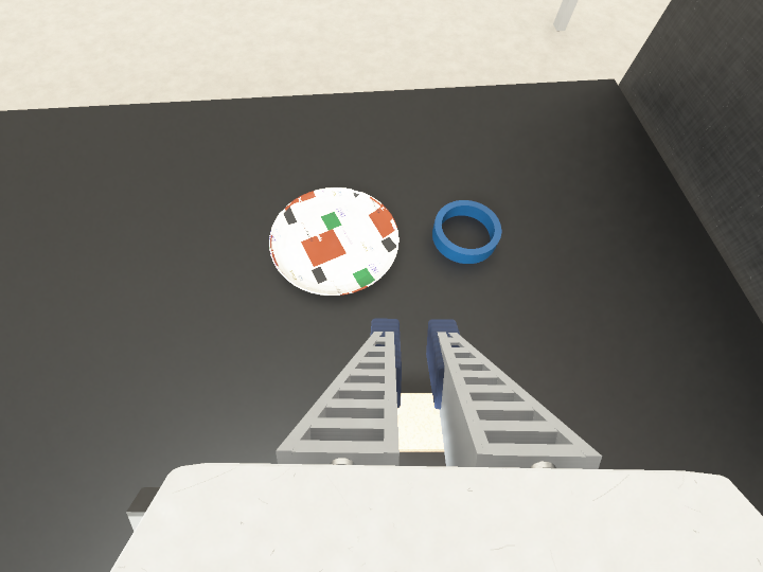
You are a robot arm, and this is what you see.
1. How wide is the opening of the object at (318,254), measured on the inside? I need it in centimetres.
18
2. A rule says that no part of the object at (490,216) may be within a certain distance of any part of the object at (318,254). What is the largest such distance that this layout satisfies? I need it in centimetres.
5
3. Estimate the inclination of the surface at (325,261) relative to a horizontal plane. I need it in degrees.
0
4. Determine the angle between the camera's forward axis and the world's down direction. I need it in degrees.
27
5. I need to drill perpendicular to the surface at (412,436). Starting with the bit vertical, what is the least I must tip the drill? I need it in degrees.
0
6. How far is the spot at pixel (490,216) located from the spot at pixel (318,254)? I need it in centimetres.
25
